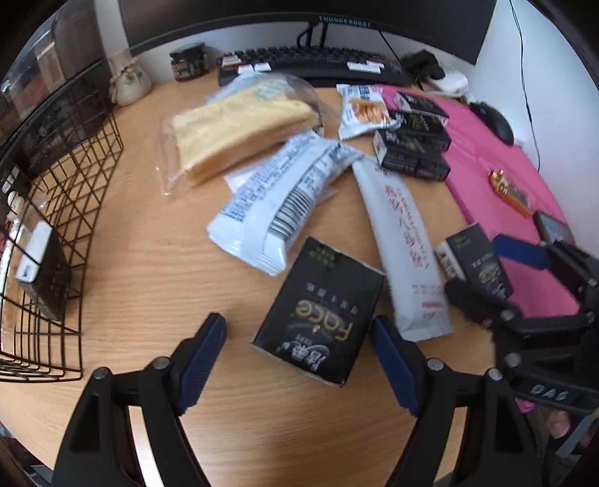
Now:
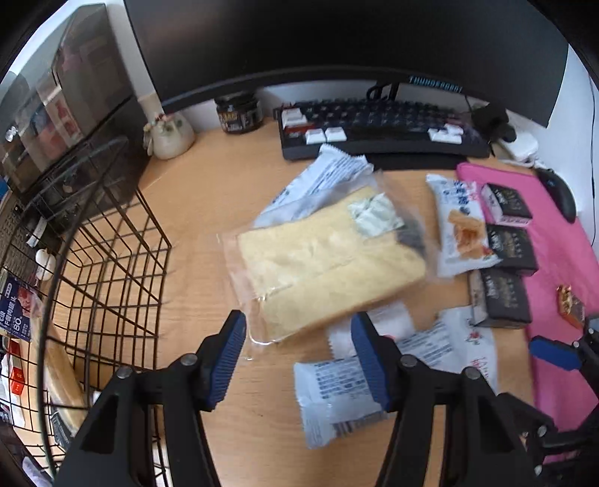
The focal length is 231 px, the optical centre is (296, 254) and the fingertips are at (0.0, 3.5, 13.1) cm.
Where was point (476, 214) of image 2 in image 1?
[376, 99]
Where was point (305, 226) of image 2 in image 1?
[221, 102]
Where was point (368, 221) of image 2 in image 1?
[267, 92]
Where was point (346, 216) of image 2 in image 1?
[251, 93]
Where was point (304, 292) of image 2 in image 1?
[212, 132]
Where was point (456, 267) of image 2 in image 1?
[356, 129]
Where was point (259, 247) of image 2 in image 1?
[186, 118]
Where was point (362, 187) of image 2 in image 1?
[269, 80]
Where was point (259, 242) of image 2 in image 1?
[186, 116]
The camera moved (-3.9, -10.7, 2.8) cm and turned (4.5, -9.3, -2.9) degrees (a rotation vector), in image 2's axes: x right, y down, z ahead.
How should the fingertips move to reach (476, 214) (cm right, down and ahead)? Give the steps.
Same point in image 1: (376, 99)
Lens distortion: too large to triangulate
Estimated depth ~ 15.7 cm
Right of the camera ~ 16.2 cm
Down from the camera ~ -3.6 cm
Offset = (right, down, depth) - fingertips = (16.2, -3.6, 15.7) - (0.0, 3.5, 13.1) = (16.2, -7.1, 2.6) cm
Between the fingers? no
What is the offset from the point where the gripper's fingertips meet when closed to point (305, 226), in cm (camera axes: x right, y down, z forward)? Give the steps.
Same point in image 1: (221, 102)
Lens distortion: too large to triangulate
Estimated depth ~ 15.4 cm
Right of the camera = (x - centre x) * depth / focal length = (305 - 296) * 15.4 / 231 = 0.6 cm
Down from the camera = (y - centre y) * depth / focal length = (226 - 254) * 15.4 / 231 = -1.9 cm
Offset = (right, down, depth) - fingertips = (0.6, -1.9, 15.4) - (0.0, 3.5, 13.1) = (0.6, -5.4, 2.3) cm
Between the fingers? no
